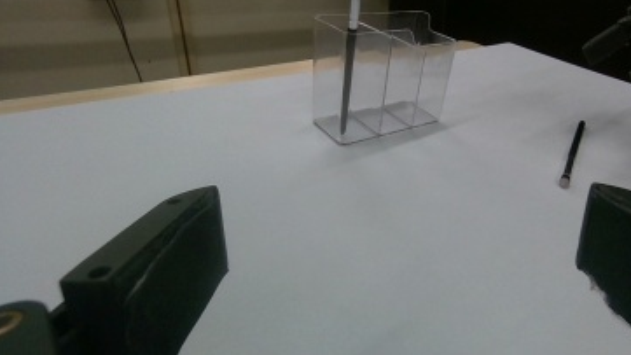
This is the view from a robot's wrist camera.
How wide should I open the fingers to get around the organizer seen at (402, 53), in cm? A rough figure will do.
13
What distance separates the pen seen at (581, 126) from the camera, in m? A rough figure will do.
0.42
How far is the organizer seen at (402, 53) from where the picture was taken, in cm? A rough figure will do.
33
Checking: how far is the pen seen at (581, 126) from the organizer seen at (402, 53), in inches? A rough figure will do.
9
